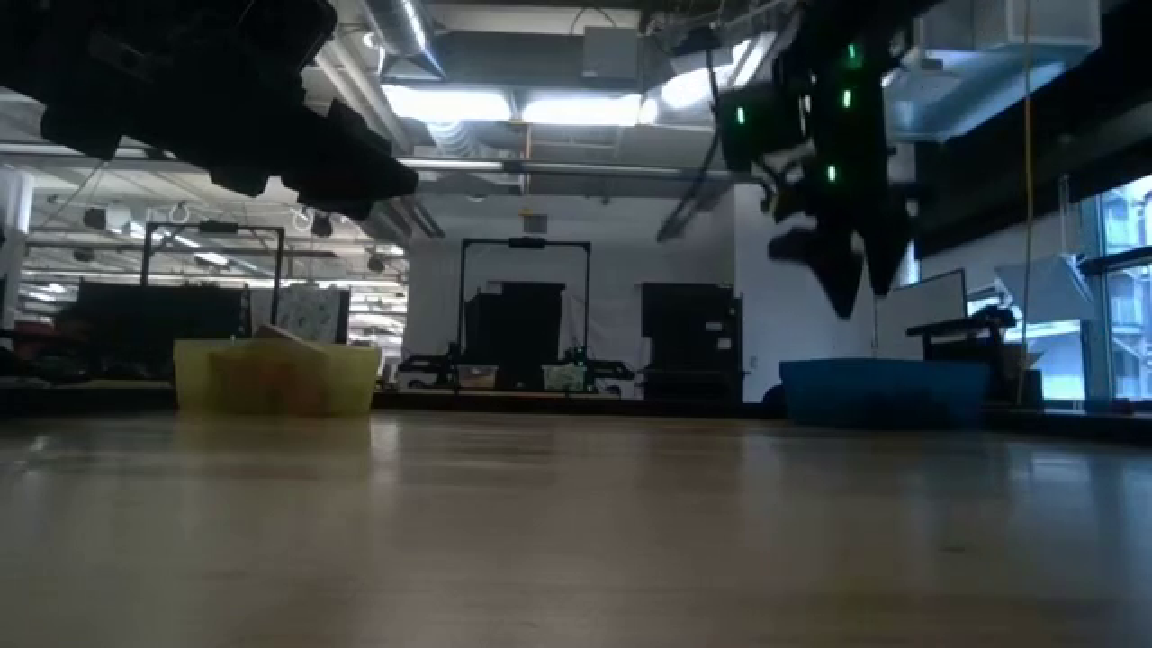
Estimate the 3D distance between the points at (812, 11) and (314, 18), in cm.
37.9
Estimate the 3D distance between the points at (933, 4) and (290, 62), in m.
0.493
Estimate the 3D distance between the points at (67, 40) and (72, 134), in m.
0.156
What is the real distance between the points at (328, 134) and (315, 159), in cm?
1.2
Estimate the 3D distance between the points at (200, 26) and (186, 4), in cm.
5.7
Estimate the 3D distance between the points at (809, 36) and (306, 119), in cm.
39.5
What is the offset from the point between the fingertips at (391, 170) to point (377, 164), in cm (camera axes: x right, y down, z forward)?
-1.4, -0.8, 2.1
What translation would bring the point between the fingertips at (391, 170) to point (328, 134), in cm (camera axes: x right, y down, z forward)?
-2.2, -1.1, -1.7
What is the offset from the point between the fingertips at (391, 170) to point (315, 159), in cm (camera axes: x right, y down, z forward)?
-2.8, 0.0, -1.7
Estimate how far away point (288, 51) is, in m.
0.313
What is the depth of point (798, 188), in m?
0.536
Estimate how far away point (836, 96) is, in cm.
46.9
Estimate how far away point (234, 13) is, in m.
0.279
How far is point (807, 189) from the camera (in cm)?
52.4
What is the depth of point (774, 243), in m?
0.494
